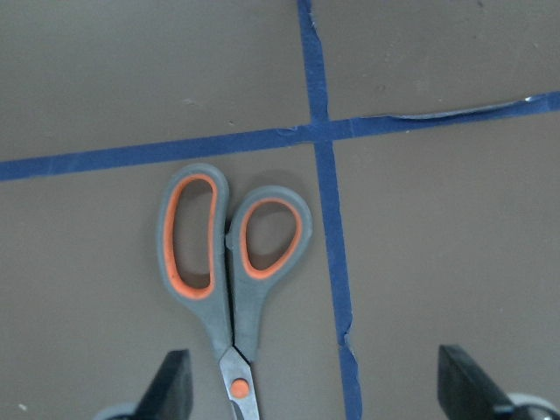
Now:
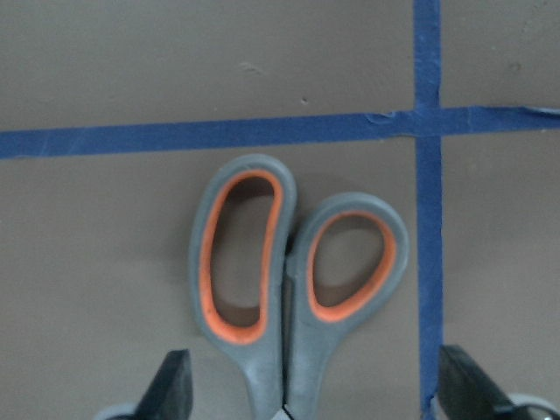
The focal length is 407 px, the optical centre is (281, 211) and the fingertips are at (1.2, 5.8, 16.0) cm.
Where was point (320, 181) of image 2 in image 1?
[246, 179]
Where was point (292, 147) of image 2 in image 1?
[225, 156]
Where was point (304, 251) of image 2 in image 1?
[236, 230]
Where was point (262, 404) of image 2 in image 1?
[217, 343]
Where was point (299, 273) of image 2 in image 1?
[234, 245]
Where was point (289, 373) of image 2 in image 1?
[235, 318]
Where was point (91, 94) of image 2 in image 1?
[80, 129]
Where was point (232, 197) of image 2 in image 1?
[184, 195]
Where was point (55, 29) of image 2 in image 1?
[52, 85]
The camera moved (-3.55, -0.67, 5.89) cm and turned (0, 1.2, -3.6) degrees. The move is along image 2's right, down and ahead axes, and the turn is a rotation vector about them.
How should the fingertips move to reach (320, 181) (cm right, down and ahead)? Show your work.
Same point in image 1: (246, 179)
Lens distortion: small
Corrected for the turn = (246, 179) rotated by (0, -1.2, 3.6) degrees = (239, 177)
Shift in x = 239 − 320 = -81 px
Pixels from centre = 239 − 281 = -42 px
Depth = (focal length × move right − pixels from centre × move ahead) / shift = (407 × (-3.55) − (-42) × 5.89) / (-81) = (-1444.85 − (-247.38)) / (-81) = -1197.47 / (-81) = 14.8 cm
Right of the camera = (x − centre x) × depth / focal length = (320 − 281) × 14.8 / 407 = 1.4 cm
Down from the camera = (y − centre y) × depth / focal length = (181 − 211) × 14.8 / 407 = -1.1 cm
Offset = (right, down, depth) − fingertips = (1.4, -1.1, 14.8) − (1.2, 5.8, 16.0) = (0.2, -6.9, -1.2) cm
Would closing now pinch that exact spot? no
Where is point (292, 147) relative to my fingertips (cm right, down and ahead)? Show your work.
Same point in image 1: (225, 156)
Lens distortion: small
Corrected for the turn = (225, 156) rotated by (0, -1.2, 3.6) degrees = (220, 152)
Shift in x = 220 − 292 = -72 px
Pixels from centre = 220 − 281 = -61 px
Depth = (focal length × move right − pixels from centre × move ahead) / shift = (407 × (-3.55) − (-61) × 5.89) / (-72) = (-1444.85 − (-359.29)) / (-72) = -1085.56 / (-72) = 15.1 cm
Right of the camera = (x − centre x) × depth / focal length = (292 − 281) × 15.1 / 407 = 0.4 cm
Down from the camera = (y − centre y) × depth / focal length = (147 − 211) × 15.1 / 407 = -2.4 cm
Offset = (right, down, depth) − fingertips = (0.4, -2.4, 15.1) − (1.2, 5.8, 16.0) = (-0.8, -8.2, -0.9) cm
Would closing now pinch that exact spot? no
